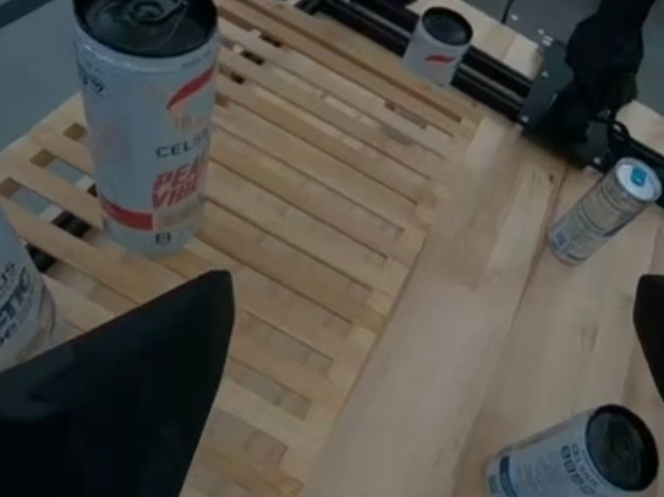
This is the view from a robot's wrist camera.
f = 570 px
Quick one: is the silver can at (x=619, y=198) under 1 inch wide? True or false? false
distance from camera to the silver can at (x=619, y=198)? Roughly is fine. 22 inches
Work out how long the silver can at (x=619, y=198) is. Roughly is fine. 5 inches
